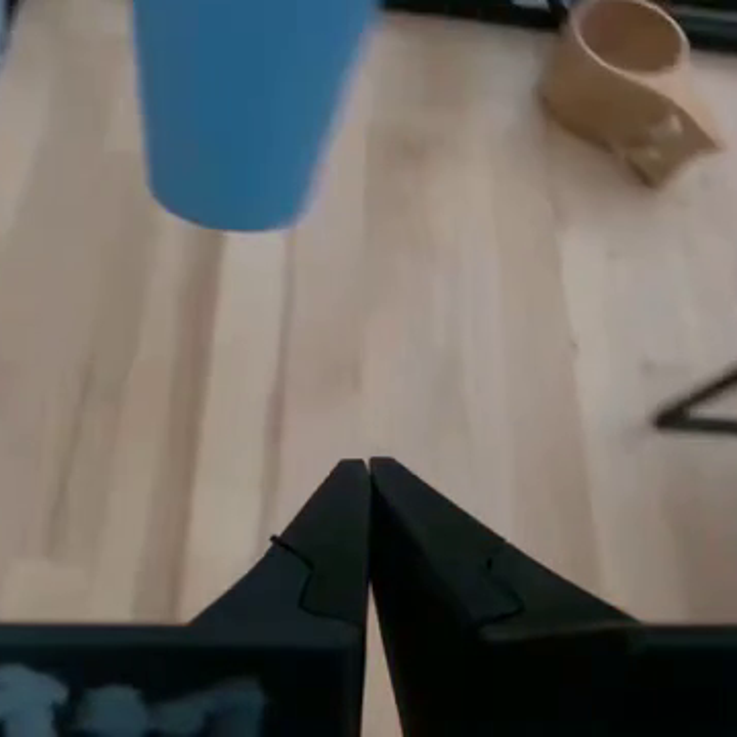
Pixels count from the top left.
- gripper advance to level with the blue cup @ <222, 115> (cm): 10.9
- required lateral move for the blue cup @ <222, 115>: left
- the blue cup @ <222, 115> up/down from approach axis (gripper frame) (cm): up 5.8
